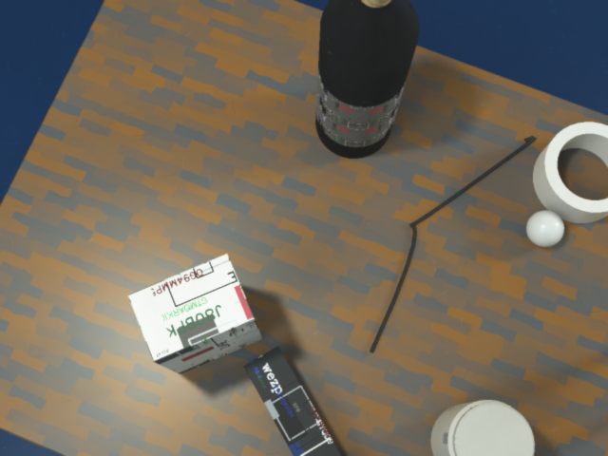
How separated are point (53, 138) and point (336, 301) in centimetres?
37.4

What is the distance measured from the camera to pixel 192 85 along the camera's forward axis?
972mm

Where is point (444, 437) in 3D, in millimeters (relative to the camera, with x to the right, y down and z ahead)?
(133, 199, 793)

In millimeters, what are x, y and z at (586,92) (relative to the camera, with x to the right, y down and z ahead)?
(581, -278, 1714)

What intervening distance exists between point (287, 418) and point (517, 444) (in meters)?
0.228

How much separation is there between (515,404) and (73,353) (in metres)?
0.475

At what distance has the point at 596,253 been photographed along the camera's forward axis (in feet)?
3.038

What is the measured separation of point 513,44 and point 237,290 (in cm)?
119.3

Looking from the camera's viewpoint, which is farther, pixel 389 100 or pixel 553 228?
pixel 553 228

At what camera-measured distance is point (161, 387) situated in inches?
35.02

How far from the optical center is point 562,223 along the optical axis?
902mm

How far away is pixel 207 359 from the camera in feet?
2.857

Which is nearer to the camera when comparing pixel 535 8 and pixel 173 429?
pixel 173 429

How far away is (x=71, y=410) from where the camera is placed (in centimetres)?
88.3

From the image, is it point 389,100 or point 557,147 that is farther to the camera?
point 557,147

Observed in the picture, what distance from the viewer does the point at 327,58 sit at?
0.743 m

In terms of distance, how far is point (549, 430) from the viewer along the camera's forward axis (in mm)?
880

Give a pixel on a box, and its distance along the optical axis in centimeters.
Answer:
(195, 316), 74.1 centimeters
